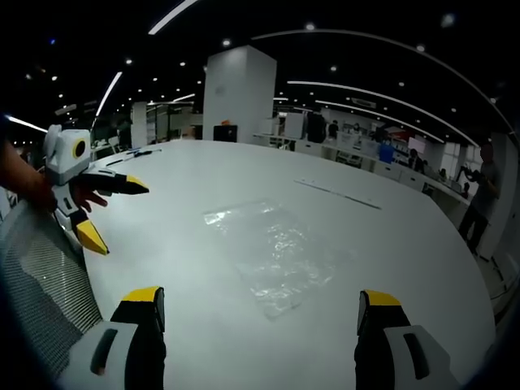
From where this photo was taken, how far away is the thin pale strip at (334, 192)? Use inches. 20
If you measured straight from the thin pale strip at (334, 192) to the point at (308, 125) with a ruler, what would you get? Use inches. 78
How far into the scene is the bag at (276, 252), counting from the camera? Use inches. 10
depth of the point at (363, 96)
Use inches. 144
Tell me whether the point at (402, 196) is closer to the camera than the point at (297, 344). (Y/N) N
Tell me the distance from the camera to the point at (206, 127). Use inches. 97
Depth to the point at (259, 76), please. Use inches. 83
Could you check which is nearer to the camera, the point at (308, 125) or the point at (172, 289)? point at (172, 289)
